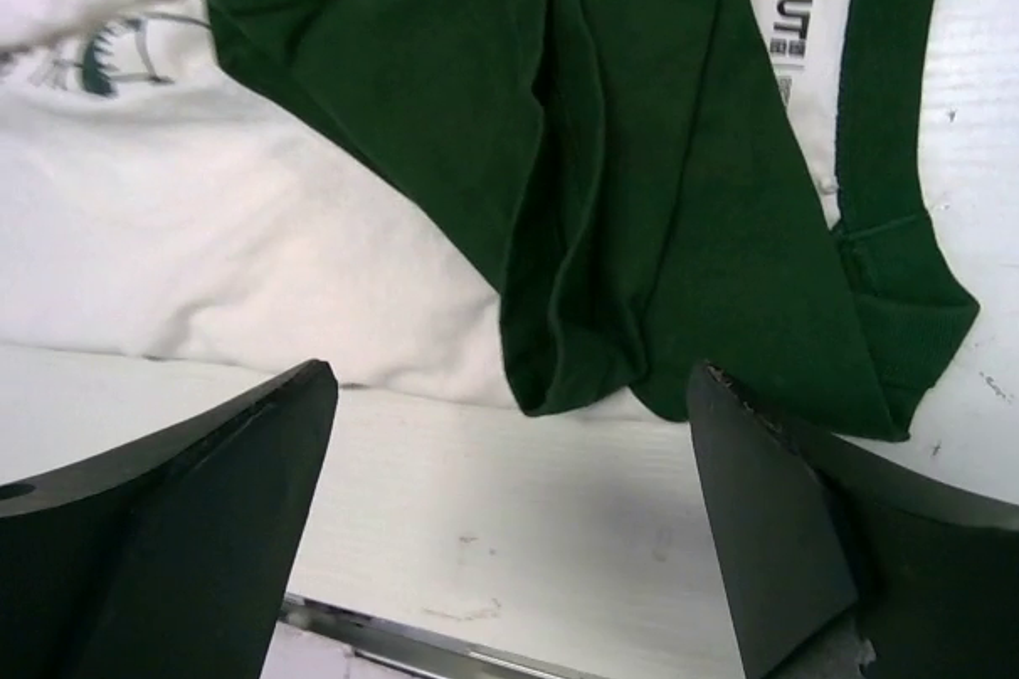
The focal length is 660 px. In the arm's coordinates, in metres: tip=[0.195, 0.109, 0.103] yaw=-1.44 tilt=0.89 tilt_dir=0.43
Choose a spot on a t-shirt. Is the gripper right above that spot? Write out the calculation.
T-shirt: at (543, 63)
Going straight down, the gripper lands at: (589, 346)
Offset right in the image: about -0.019 m
Offset up in the image: about 0.093 m
Image right, in the arm's axes = (cos(yaw), sin(yaw)) = (cos(-1.44), sin(-1.44)) = (0.130, -0.991)
Image up, in the arm's axes = (-sin(yaw), cos(yaw)) = (0.991, 0.130)
Move = offset right * image right + offset up * image up = -0.019 * (0.130, -0.991) + 0.093 * (0.991, 0.130) = (0.090, 0.031) m
New position = tip + move = (0.195, 0.109) + (0.090, 0.031) = (0.285, 0.140) m
Distance to move = sqrt(0.090^2 + 0.031^2) = 0.095 m
Lined up (within 0.02 m)? 0.095 >= 0.02, so no
